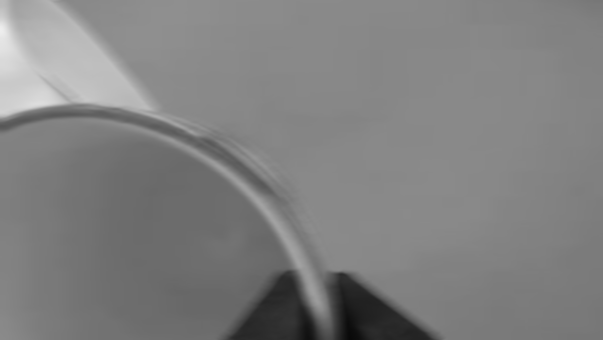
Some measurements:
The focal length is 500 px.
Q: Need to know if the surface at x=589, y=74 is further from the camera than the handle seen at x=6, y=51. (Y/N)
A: Y
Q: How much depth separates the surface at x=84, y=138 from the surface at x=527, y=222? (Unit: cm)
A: 18.4 cm
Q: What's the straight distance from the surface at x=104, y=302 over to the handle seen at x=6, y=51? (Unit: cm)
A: 5.9 cm
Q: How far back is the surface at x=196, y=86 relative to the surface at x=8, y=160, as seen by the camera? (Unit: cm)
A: 18.6 cm
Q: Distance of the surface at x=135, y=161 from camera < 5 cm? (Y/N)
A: N
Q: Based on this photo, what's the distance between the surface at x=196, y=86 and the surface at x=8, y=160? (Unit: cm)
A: 19.1 cm
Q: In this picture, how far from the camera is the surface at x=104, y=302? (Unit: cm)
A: 11.3 cm
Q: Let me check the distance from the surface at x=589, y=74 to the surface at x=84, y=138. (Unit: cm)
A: 26.1 cm
